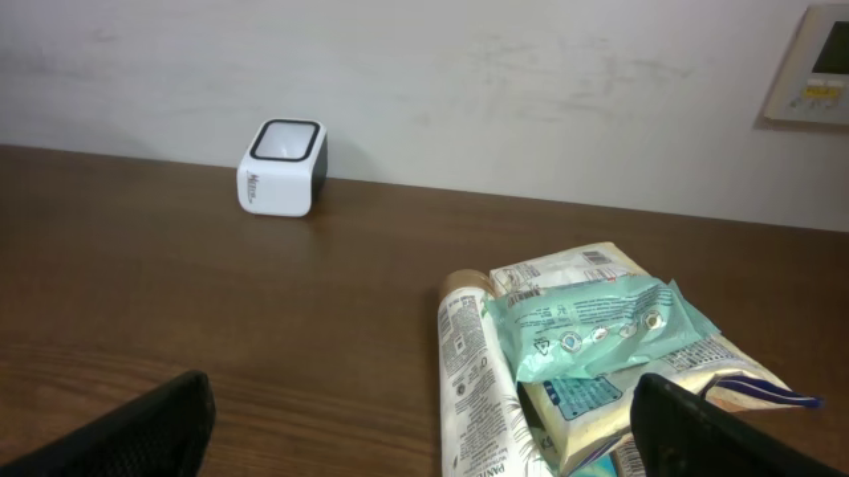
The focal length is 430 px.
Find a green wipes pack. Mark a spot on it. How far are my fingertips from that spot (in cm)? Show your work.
Where the fingertips would meet: pixel (419, 394), depth ≈ 9.5 cm
Green wipes pack: pixel (588, 329), depth ≈ 25.9 cm
Forward = object depth - fingertip depth = 25.9 - 9.5 = 16.4 cm
Right of the fingertips ≈ 10.1 cm
Down from the fingertips ≈ 2.1 cm
Straight-line distance = √(forward² + right² + down²) = √(16.4² + 10.1² + 2.1²) = 19.4 cm
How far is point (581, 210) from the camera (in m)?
0.60
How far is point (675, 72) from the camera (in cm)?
52.1
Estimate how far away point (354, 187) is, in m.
0.63
